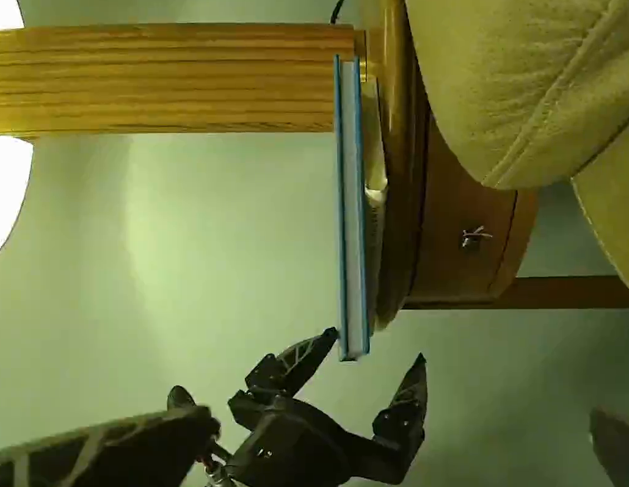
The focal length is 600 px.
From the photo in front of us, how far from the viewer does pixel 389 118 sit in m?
0.443

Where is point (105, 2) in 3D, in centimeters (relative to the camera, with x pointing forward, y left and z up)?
(108.6, 38.2, 43.8)

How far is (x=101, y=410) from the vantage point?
3.115 feet

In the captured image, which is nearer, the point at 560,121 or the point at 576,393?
the point at 560,121

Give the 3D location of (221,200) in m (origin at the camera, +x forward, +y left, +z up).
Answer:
(1.006, 0.156, 0.073)

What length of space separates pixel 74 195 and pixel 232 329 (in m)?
0.345

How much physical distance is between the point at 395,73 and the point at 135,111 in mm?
319

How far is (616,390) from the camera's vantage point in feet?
3.091

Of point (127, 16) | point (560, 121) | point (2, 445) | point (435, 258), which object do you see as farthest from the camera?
point (127, 16)

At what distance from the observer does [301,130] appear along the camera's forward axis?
2.163 ft

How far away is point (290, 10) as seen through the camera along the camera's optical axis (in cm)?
107.3

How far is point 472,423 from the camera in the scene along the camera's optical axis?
0.936 metres

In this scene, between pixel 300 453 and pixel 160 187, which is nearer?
pixel 300 453

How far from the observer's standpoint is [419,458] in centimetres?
92.9

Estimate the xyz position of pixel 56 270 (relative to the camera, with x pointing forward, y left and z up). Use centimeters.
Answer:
(98.9, 42.2, -4.1)

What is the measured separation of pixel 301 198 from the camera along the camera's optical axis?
1.005 metres

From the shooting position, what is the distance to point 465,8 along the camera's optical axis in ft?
0.593

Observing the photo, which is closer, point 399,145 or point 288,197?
point 399,145

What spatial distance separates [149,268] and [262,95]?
46.4cm

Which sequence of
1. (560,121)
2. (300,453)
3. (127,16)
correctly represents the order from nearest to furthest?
(560,121), (300,453), (127,16)

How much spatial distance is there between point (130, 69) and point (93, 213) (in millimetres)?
443

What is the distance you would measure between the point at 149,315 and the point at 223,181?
249 mm

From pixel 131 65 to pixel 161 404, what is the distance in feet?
1.805
